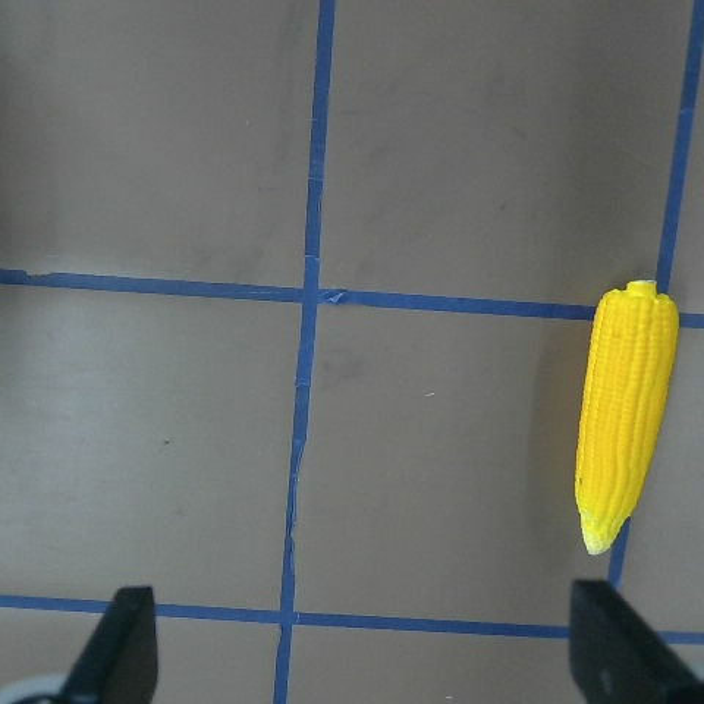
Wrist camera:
Estimate depth: the corn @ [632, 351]. -> roughly 422 millimetres
Which way should the end effector shift to line up with the corn, left or right? -> right
In the tool frame, what's the up/down move from the current aim to the corn? -> 32 millimetres up
